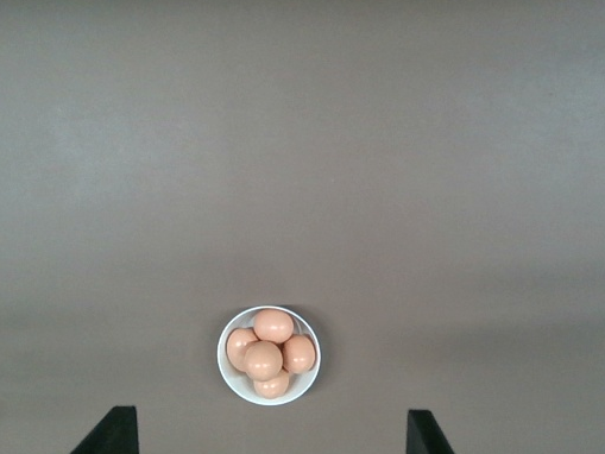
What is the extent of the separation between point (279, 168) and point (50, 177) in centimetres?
28.1

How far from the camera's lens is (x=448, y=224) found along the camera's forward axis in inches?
21.33

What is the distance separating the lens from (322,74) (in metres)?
0.535

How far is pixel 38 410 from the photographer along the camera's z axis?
1.933ft

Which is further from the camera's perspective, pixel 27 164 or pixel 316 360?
pixel 27 164

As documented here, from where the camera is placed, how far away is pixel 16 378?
587 millimetres

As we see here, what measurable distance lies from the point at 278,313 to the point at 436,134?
273 mm

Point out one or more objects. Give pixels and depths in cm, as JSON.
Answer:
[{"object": "bowl", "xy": [222, 358], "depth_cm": 53.0}]

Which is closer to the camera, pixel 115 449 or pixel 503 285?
pixel 115 449

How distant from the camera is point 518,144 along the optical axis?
1.739 ft

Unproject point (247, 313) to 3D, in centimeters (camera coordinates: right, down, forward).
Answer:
(-6.4, 10.1, 53.5)

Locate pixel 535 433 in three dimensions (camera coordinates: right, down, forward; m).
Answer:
(0.292, 0.258, 0.556)

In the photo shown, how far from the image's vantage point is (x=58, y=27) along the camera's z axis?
546 millimetres

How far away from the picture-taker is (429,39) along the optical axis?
0.526 m

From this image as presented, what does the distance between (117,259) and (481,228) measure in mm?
443

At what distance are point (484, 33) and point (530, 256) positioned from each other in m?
0.260

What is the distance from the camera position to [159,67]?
54.4cm

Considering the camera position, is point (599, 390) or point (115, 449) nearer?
point (115, 449)
